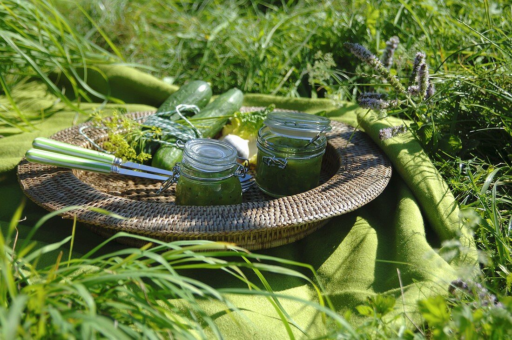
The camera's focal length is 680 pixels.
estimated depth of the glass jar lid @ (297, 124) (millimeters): 829
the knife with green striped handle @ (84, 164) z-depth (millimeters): 811
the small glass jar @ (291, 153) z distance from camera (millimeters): 823
